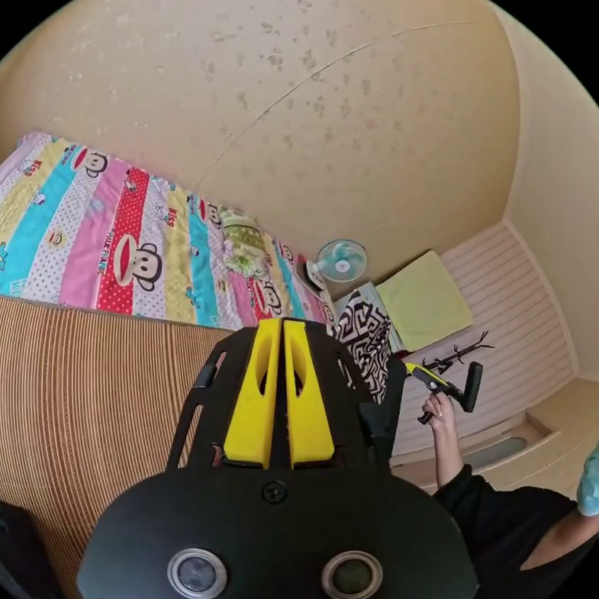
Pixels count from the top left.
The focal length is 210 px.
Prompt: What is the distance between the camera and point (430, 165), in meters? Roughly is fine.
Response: Point (430, 165) sits about 1.4 m away.

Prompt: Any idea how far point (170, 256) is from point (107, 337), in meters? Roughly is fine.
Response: Close to 0.4 m.

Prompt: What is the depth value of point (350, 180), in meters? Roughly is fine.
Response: The camera is 1.4 m from point (350, 180).

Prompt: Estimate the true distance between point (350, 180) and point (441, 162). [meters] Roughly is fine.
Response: About 0.9 m.

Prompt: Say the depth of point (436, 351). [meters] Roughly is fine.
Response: It's about 2.3 m away.

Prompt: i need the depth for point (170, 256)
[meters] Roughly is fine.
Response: Looks like 0.7 m.

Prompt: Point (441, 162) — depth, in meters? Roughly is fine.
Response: Maybe 1.4 m.

